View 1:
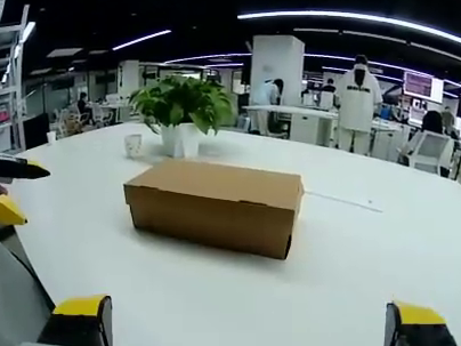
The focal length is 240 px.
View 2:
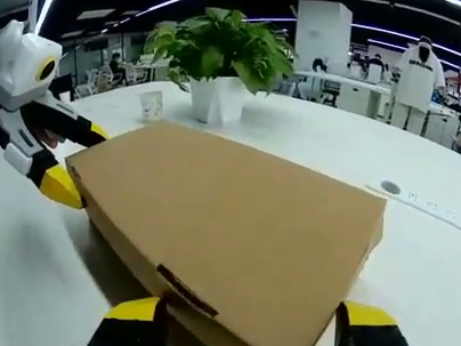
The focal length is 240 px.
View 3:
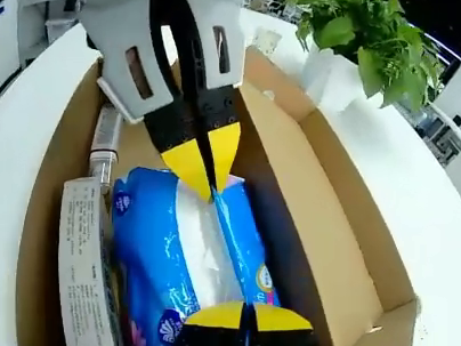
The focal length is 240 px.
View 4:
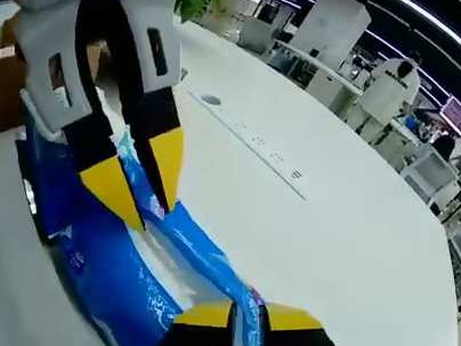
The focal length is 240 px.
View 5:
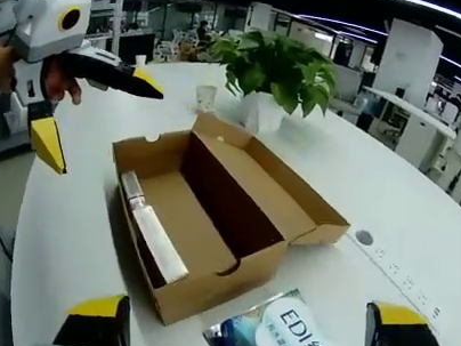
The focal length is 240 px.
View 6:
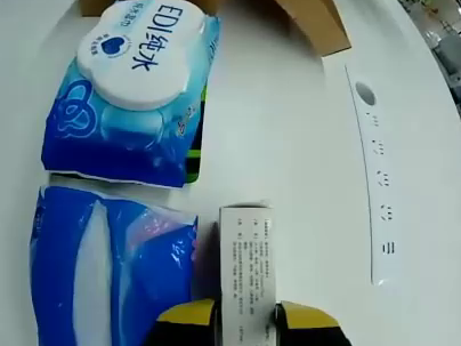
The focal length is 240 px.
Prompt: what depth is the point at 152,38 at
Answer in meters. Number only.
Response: 0.13

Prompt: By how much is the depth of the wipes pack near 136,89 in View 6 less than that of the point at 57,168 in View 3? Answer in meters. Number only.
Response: 0.02

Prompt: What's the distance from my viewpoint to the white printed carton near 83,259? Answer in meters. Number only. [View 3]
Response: 0.11

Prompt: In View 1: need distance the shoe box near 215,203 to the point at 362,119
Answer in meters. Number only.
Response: 2.78

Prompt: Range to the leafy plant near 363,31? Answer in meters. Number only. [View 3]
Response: 0.33

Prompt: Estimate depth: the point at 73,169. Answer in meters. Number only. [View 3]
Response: 0.17

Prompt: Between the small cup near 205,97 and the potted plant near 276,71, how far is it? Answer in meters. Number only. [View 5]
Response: 0.27

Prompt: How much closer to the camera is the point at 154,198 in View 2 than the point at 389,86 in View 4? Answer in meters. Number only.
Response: 1.80

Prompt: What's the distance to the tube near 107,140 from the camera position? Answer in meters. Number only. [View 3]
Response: 0.21

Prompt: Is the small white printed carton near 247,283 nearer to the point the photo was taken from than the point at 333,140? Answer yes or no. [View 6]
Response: yes

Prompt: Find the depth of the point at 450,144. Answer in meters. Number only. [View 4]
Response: 1.58

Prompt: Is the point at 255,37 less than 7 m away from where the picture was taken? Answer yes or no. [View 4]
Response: yes

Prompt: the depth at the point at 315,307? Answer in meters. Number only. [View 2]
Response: 0.08

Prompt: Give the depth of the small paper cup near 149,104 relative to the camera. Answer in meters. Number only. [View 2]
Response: 0.64

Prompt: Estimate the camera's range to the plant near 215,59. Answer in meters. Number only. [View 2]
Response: 0.46

